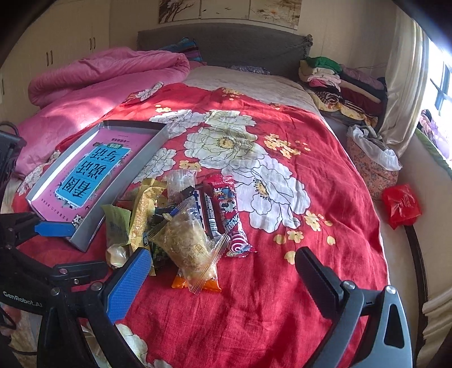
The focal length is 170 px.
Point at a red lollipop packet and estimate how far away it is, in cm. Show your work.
Position in the image: (228, 215)
Edge pixels: (216, 174), (243, 257)
Size in pixels = √((243 - 216)² + (257 - 174)²) = 87 px
Real size ≈ 11.5 cm
Depth = focal length × real size / size in pixels = 170 × 11.5 / 87 = 22.5 cm
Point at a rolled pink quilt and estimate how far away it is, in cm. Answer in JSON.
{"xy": [99, 85], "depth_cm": 49.2}
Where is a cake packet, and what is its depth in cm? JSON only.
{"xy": [186, 238], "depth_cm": 14.9}
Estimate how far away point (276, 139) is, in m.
0.388
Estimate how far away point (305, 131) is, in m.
0.445
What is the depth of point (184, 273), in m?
0.152
